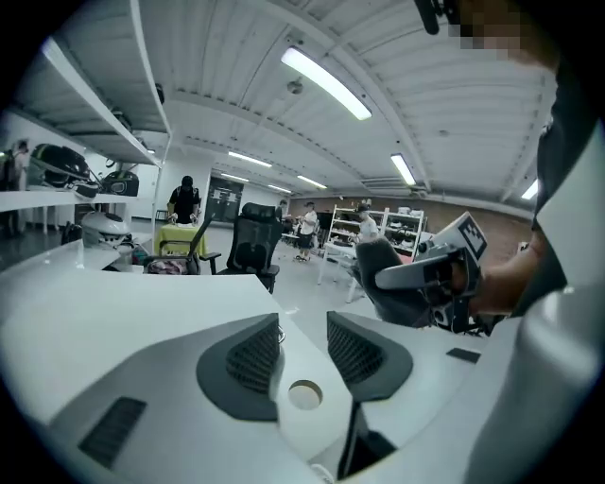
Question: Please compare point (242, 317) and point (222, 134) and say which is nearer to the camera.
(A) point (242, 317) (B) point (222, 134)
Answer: A

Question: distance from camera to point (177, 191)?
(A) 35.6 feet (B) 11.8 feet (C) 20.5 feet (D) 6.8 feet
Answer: D

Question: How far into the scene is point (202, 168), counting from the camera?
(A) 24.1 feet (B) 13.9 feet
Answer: B

